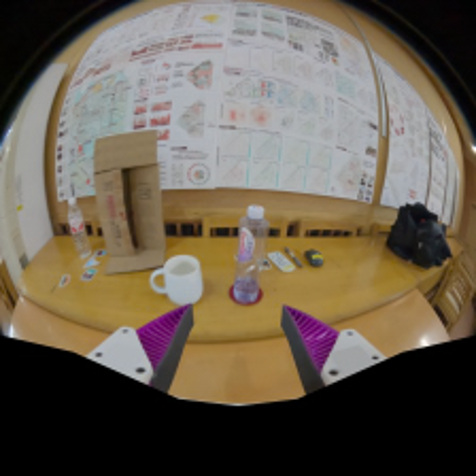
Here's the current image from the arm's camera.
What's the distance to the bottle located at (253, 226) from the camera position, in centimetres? 34.8 cm
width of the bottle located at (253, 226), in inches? 1.9 in
